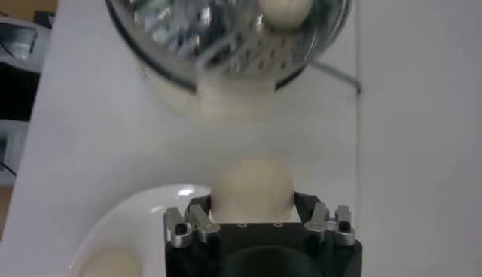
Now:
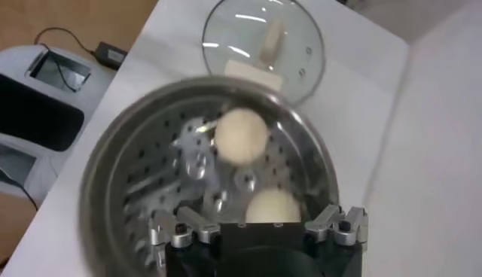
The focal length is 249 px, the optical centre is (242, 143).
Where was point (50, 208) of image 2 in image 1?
[47, 100]
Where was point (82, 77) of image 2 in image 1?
[28, 44]
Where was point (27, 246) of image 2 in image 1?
[37, 142]
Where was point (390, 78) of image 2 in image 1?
out of view
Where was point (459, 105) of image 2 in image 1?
out of view
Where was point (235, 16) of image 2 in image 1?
out of view
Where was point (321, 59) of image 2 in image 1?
out of view
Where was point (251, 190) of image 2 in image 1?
out of view
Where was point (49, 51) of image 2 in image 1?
out of view
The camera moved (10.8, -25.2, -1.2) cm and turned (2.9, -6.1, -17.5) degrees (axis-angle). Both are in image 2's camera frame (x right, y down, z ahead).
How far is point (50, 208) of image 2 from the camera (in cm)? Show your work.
In image 1: (47, 100)
Lens distortion: small
With the camera's turn undone = (47, 100) rotated by (-2.9, 6.1, 17.5) degrees = (106, 67)
Parallax in y = 67 - 208 = -141 px
Pixels from centre = 67 - 143 = -76 px
Depth = (focal length × move down - pixels from centre × move ahead) / parallax = (249 × (-25.2) - (-76) × (-1.2)) / (-141) = (-6274.8 - 91.2) / (-141) = -6366 / (-141) = 45.1 cm
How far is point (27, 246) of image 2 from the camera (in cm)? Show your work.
In image 1: (37, 142)
Lens distortion: small
With the camera's turn undone = (37, 142) rotated by (-2.9, 6.1, 17.5) degrees = (85, 101)
Parallax in y = 101 - 246 = -145 px
Pixels from centre = 101 - 143 = -42 px
Depth = (focal length × move down - pixels from centre × move ahead) / parallax = (249 × (-25.2) - (-42) × (-1.2)) / (-145) = (-6274.8 - 50.4) / (-145) = -6325.2 / (-145) = 43.6 cm
